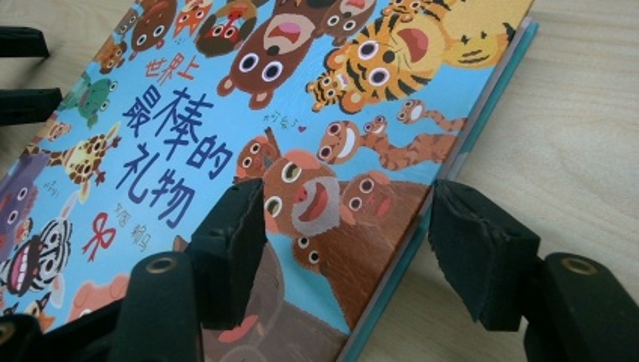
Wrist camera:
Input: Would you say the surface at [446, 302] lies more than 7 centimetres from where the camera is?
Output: yes
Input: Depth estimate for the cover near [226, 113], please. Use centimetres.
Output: approximately 16.9 centimetres
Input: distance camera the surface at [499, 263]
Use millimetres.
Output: approximately 66 millimetres
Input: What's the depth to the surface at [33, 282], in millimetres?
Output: approximately 184 millimetres
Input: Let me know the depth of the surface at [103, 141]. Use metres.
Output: approximately 0.204 metres
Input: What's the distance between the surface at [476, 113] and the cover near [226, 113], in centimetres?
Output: approximately 11.9 centimetres
